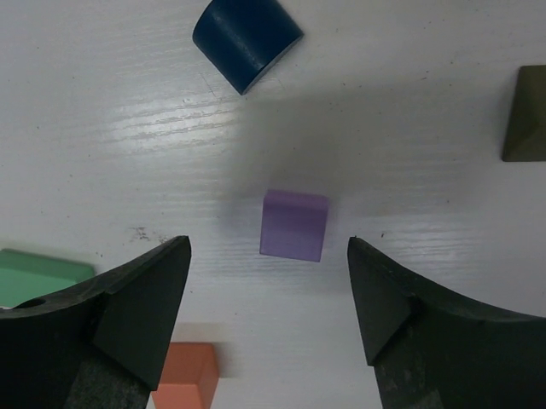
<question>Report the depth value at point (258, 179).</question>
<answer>Approx. 6.4 inches</answer>
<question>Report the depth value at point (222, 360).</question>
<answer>Approx. 8.2 inches</answer>
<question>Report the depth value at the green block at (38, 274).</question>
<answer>Approx. 7.2 inches</answer>
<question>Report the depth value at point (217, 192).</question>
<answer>Approx. 6.6 inches</answer>
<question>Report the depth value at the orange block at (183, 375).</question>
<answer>Approx. 7.3 inches</answer>
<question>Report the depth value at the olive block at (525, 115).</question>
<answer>Approx. 5.2 inches</answer>
